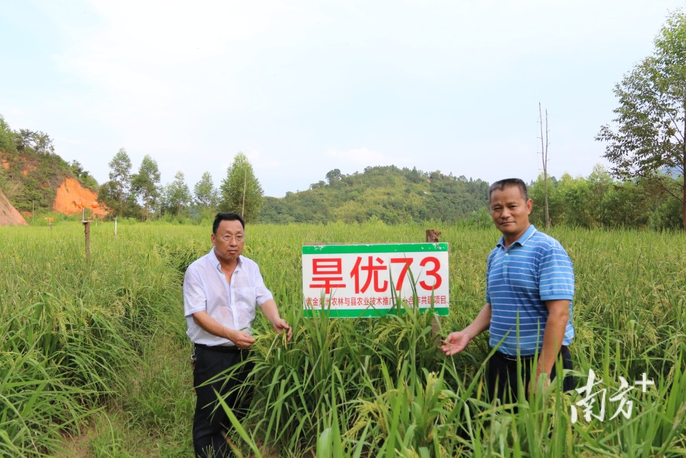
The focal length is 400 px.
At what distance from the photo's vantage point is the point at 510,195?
190 centimetres

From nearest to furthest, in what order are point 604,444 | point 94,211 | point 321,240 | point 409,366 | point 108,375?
point 604,444, point 409,366, point 108,375, point 321,240, point 94,211

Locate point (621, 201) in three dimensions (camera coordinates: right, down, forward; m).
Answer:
(16.27, -1.61, 23.47)

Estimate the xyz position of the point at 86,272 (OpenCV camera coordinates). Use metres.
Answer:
(-2.93, 0.50, 4.59)

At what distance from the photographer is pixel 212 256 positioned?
243 centimetres

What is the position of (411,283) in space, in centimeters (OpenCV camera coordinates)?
(42, 33, 243)

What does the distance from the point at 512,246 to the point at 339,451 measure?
1.25 m

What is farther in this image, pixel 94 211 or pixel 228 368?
pixel 94 211

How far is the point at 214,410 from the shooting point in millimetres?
2193

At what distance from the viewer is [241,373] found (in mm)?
2465

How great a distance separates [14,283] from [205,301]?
110 inches

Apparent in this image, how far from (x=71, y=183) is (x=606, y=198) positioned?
1980 inches

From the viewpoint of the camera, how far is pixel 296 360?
234cm

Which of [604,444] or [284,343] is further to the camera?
[284,343]

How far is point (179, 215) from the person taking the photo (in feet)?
154

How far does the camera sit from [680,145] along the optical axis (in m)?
13.8

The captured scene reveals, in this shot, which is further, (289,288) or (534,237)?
(289,288)

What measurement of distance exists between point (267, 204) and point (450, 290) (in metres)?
44.9

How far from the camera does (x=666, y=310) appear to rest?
3.03 meters

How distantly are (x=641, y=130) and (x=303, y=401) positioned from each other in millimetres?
16702

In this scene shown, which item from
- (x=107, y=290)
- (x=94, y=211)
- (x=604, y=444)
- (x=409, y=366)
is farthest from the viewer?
(x=94, y=211)

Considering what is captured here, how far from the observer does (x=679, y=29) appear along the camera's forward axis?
13.8 meters

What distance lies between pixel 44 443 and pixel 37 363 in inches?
18.8
